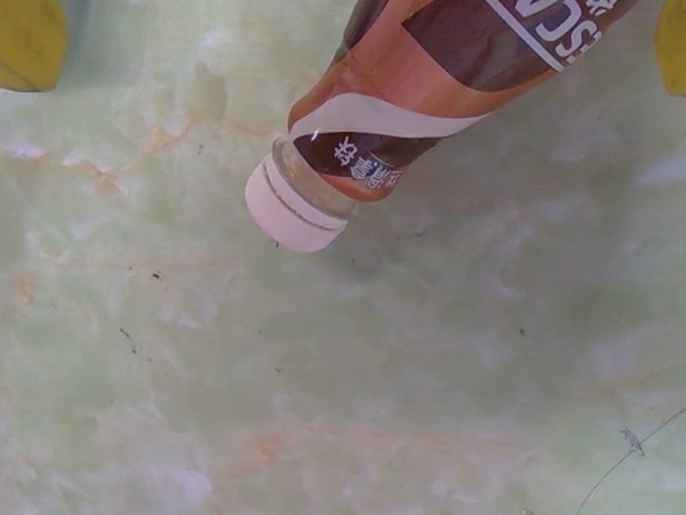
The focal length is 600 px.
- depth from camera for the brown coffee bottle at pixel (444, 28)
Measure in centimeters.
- 13.3 cm
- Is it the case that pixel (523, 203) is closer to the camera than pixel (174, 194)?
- yep
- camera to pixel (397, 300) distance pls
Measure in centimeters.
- 20.2 cm
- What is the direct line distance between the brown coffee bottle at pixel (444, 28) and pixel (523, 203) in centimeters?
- 7.0 cm
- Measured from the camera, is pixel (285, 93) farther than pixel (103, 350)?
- nope
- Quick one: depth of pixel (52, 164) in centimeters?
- 23.7 cm
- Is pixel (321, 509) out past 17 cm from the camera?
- yep
